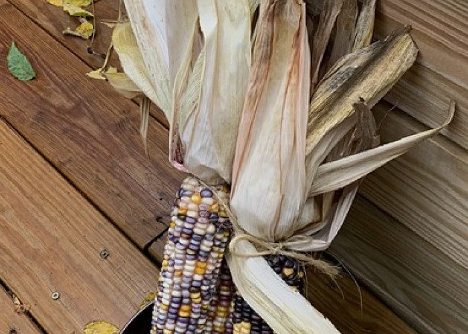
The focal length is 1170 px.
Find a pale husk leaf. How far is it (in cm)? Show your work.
Position in the image: (351, 89)
Edge pixels: (307, 182), (406, 29)
Size in pixels = √((406 - 307)² + (182 - 29)²) = 182 px
Physical size ≈ 13.4 cm
Depth = focal length × physical size / size in pixels = 1170 × 13.4 / 182 = 86.1 cm
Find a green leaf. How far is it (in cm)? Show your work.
Position in the image: (19, 65)
Edge pixels: (10, 47), (28, 80)
Size in pixels = √((28 - 10)² + (80 - 47)²) = 38 px
Physical size ≈ 4.1 cm
Depth = focal length × physical size / size in pixels = 1170 × 4.1 / 38 = 126.2 cm
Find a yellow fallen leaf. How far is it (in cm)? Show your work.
Position in the image: (81, 31)
Edge pixels: (63, 33), (93, 28)
Size in pixels = √((93 - 63)² + (33 - 28)²) = 30 px
Physical size ≈ 3.5 cm
Depth = focal length × physical size / size in pixels = 1170 × 3.5 / 30 = 136.5 cm
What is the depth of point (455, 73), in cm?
84.6
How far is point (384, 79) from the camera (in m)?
0.860
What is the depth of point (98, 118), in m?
1.207
